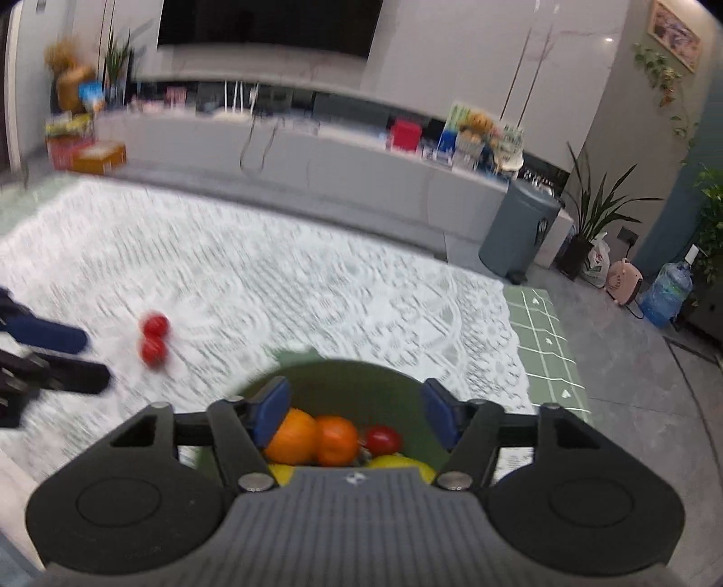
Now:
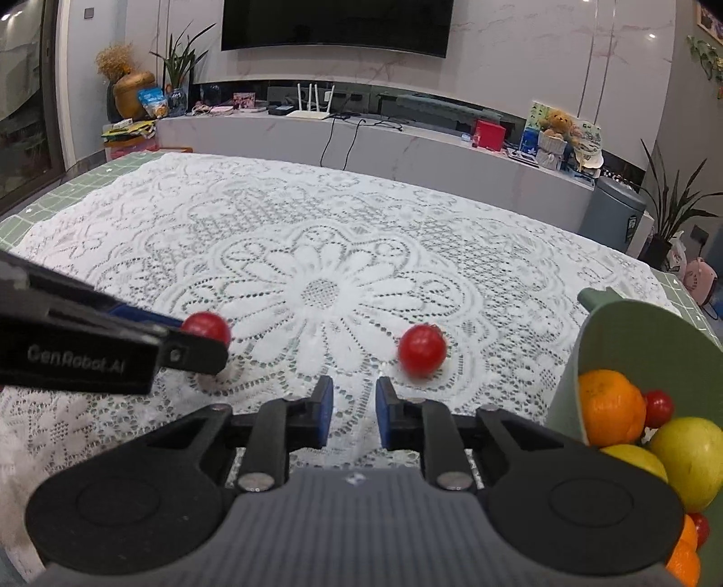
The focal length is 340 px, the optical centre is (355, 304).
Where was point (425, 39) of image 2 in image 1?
[350, 40]
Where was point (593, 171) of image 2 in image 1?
[510, 173]
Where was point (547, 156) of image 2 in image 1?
[463, 157]
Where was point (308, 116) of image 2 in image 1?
[230, 120]
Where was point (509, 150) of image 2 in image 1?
[425, 151]
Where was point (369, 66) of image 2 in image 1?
[294, 66]
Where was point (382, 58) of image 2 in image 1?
[307, 58]
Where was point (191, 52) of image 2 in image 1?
[130, 48]
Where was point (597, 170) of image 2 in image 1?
[515, 172]
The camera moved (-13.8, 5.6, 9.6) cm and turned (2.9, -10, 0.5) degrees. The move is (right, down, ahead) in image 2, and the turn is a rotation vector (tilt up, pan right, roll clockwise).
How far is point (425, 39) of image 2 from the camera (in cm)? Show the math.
Same point in image 1: (350, 40)
Lens distortion: too large to triangulate
Depth by eye ≈ 117.3 cm
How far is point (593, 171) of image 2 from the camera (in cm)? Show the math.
Same point in image 1: (510, 173)
Lens distortion: too large to triangulate
Depth by eye ≈ 125.7 cm
